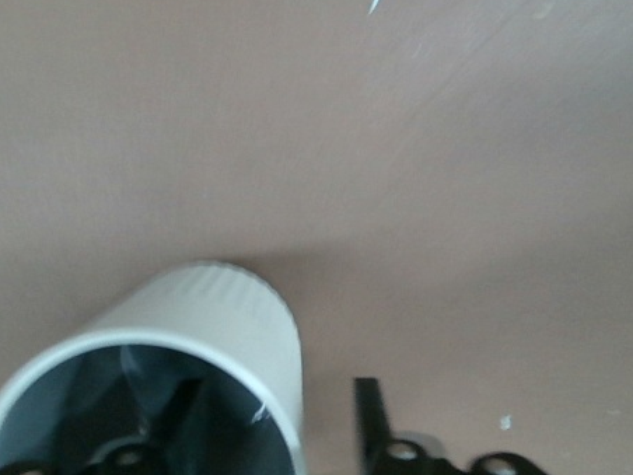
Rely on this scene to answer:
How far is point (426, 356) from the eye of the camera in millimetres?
227

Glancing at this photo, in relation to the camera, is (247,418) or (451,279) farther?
(451,279)

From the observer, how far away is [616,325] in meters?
0.226

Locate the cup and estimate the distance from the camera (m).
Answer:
(226, 318), 0.161 m

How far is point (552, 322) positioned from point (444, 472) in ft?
0.424

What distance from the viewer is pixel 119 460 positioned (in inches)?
4.57

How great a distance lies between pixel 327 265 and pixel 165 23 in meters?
0.114

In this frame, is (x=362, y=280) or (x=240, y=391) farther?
(x=362, y=280)

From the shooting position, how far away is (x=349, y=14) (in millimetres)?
206

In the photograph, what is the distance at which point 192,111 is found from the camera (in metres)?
0.211

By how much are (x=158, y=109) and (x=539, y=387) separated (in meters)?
0.193

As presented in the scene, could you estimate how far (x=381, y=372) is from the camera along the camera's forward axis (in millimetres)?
228

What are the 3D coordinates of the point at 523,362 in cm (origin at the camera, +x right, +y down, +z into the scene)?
(8.6, 5.2, 22.8)

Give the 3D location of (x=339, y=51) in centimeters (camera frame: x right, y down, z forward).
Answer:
(0.9, -7.3, 20.8)

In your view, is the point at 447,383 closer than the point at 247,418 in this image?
No

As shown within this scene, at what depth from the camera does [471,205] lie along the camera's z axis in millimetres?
218

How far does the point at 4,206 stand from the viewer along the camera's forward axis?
214 mm

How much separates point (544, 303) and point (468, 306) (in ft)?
0.103
